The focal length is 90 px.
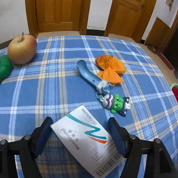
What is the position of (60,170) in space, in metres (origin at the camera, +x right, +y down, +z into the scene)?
(-0.032, 0.101, 0.077)

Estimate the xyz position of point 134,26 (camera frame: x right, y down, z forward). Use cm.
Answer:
(109.5, -147.3, 165.4)

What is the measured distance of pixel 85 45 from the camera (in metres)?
0.234

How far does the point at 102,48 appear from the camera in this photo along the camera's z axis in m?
0.240

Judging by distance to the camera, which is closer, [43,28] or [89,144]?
[89,144]

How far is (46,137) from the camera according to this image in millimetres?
85

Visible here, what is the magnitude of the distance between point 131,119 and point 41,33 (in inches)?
77.64

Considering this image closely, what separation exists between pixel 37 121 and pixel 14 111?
4.6 centimetres

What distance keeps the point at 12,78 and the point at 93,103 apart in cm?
16.8

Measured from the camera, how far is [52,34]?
1374 mm

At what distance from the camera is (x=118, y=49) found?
256 millimetres

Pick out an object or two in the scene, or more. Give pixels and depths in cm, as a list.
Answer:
- light blue plastic scoop (90, 75): 16.1 cm
- orange crumpled wrapper (110, 69): 16.7 cm
- table (55, 87): 14.5 cm
- white medicine box (82, 139): 9.2 cm
- small green frog keychain (116, 103): 12.7 cm
- red-yellow apple (21, 50): 13.2 cm

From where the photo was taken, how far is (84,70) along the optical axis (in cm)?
16.1

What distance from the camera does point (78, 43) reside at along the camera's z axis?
0.238 metres

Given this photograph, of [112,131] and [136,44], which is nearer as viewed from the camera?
[112,131]

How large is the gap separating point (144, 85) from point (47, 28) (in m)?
1.885

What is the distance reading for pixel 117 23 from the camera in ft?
5.106

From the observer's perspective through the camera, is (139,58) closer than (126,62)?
No
